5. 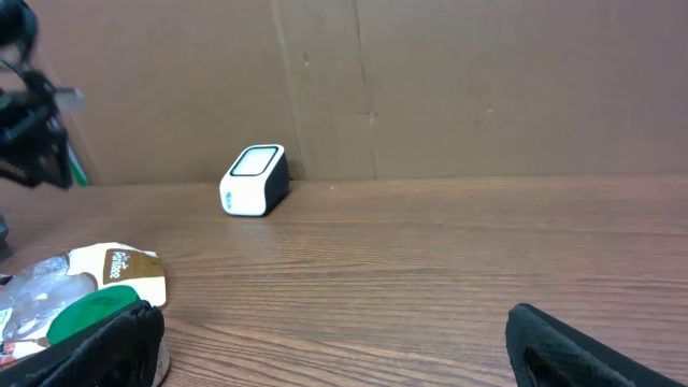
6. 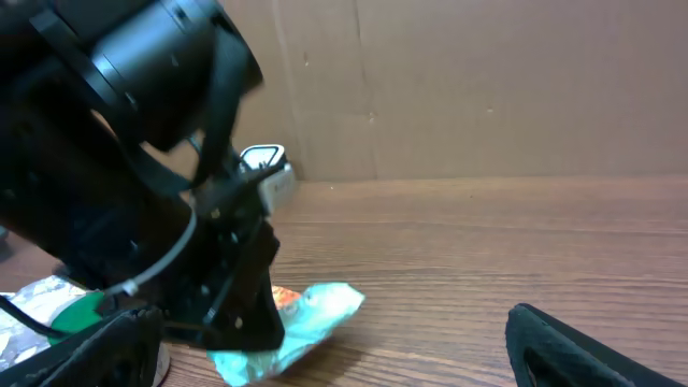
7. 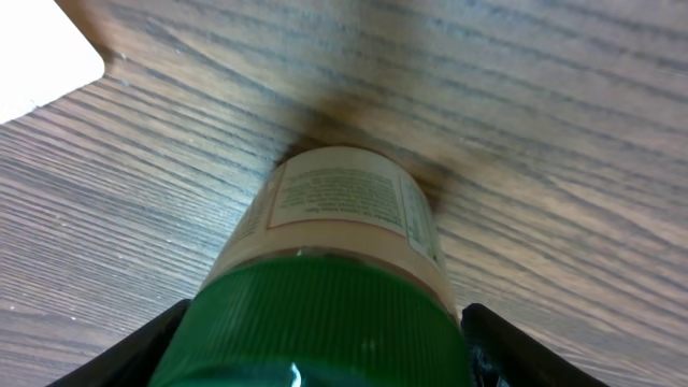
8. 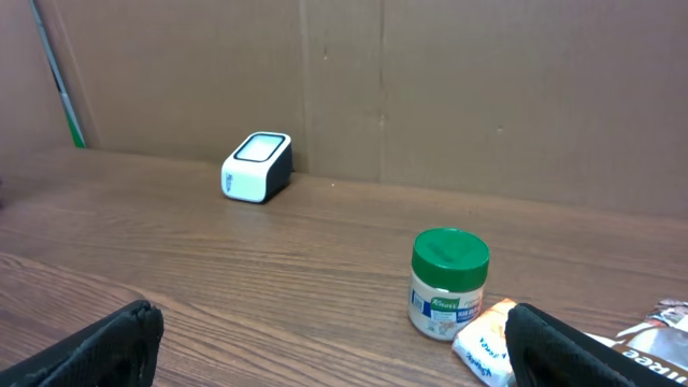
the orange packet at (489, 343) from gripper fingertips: 0.239m
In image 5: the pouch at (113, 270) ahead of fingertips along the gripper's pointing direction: 0.259m
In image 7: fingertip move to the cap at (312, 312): 0.004m to the left, 0.029m up, 0.027m back
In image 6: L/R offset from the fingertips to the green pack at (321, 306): 0.017m to the left
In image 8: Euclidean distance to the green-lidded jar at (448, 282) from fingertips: 0.217m
